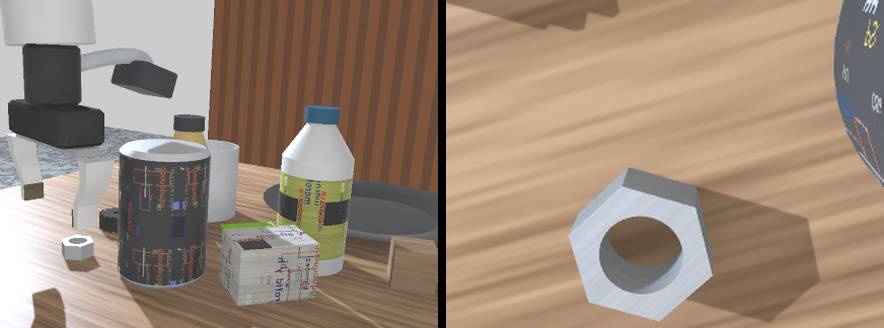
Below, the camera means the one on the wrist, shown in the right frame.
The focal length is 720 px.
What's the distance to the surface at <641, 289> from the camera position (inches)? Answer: 5.8 in
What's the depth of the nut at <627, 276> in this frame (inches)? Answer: 6.0 in
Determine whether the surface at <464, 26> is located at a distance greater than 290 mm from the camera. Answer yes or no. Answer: no
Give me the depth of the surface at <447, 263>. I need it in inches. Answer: 6.3 in
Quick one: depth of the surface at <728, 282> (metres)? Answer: 0.159 m
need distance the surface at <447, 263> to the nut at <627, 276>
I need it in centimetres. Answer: 4.1 cm
